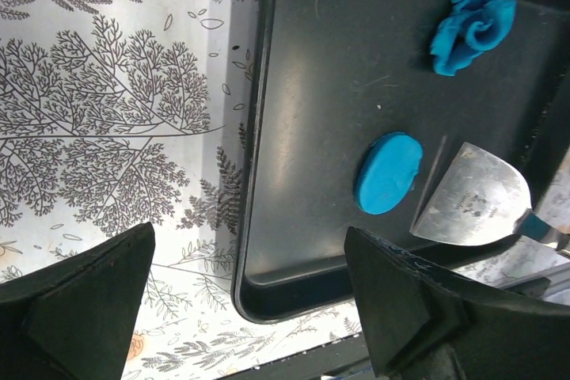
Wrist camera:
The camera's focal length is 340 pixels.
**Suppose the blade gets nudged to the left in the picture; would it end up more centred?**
yes

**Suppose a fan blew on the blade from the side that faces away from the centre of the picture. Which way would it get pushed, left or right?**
left

